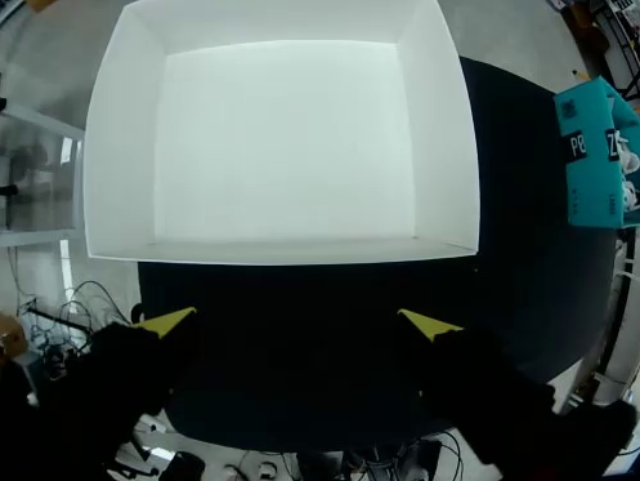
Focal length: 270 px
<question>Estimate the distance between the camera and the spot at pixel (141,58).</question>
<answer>~24.0 cm</answer>
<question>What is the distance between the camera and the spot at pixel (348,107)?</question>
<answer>~33.9 cm</answer>
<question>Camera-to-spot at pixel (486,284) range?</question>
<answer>~38.6 cm</answer>
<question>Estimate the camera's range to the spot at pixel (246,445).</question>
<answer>~38.1 cm</answer>
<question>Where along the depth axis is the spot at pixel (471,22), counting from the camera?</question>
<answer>~108.5 cm</answer>
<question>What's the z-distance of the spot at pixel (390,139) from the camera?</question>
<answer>~34.8 cm</answer>
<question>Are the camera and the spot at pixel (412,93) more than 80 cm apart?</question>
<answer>no</answer>
